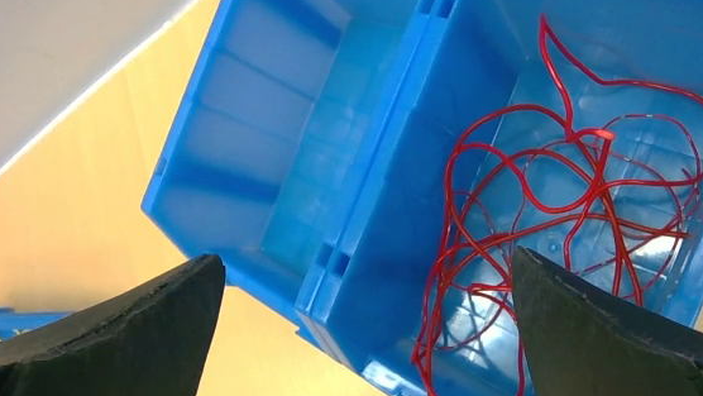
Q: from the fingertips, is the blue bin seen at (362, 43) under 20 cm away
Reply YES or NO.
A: NO
